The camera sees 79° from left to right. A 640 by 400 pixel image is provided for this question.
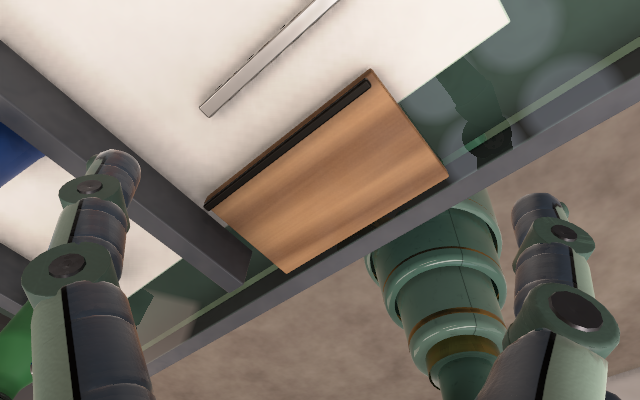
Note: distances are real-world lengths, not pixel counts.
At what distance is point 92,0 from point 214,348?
1.857 metres

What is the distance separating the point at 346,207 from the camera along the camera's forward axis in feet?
1.209

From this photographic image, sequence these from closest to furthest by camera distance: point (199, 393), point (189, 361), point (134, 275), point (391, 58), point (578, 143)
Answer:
point (391, 58), point (134, 275), point (578, 143), point (189, 361), point (199, 393)

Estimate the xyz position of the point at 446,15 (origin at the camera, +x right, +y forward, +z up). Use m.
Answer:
(0.094, 0.286, 0.137)

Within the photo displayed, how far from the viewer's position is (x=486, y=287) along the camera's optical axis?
0.682 metres

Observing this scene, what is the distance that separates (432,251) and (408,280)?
70 mm

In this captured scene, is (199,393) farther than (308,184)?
Yes

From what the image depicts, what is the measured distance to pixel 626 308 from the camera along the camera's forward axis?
161.8 centimetres

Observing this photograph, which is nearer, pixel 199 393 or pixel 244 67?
pixel 244 67

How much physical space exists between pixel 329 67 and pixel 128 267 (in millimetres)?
324

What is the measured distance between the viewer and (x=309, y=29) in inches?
11.62

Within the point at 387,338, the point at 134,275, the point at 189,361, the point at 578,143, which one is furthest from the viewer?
the point at 189,361

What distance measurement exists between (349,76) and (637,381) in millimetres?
2296

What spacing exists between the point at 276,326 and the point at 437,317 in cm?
127.2

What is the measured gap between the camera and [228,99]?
1.035 feet

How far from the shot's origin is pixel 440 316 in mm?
629

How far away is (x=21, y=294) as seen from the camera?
1.371 ft

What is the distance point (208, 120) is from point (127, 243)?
0.185 metres

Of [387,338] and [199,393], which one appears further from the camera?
[199,393]

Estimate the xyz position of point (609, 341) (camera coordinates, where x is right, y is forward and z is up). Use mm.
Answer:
(41, 54, -20)

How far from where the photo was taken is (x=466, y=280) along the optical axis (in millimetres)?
674

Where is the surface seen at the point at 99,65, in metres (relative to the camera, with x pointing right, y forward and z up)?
(-0.181, 0.317, 0.111)

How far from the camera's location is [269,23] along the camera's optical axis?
294 millimetres
